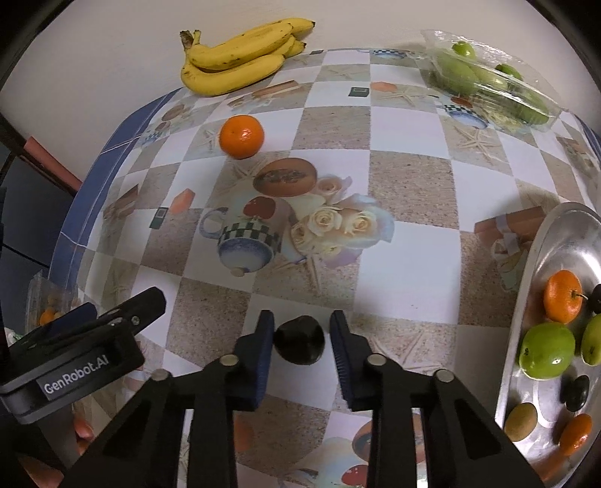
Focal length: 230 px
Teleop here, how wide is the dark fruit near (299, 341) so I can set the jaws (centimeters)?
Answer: 2.7 cm
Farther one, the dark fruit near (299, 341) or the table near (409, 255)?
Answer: the table
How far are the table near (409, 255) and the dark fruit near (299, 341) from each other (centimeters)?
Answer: 8.3 cm
